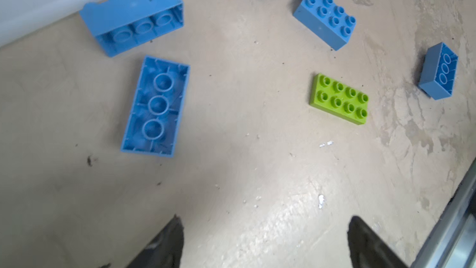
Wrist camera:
- With columns numbered from the right edge, is the column shift that would bring the blue lego near (125,20) to the centre negative or positive?
- Negative.
- Reading the image from its right edge, does the blue lego near (125,20) come later than the lime green studded plastic brick near (336,98)?
- Yes.
- Which wording, closer to or farther from, turns 'the blue lego near (125,20) is ___ the lens than the blue brick near (323,17)' into an incorrect statement?
- Farther from.
- Were the photo reflected across its horizontal midline, where would the lime green studded plastic brick near (336,98) end up, right or left?
- Right.
- Rebuilding this photo as paper cutout layers, should the blue lego near (125,20) be placed behind the blue brick near (323,17)?
- No.
- Pushing a blind up over this picture from the bottom, which disappears first: the lime green studded plastic brick near (336,98) or the blue brick near (323,17)?
- The lime green studded plastic brick.
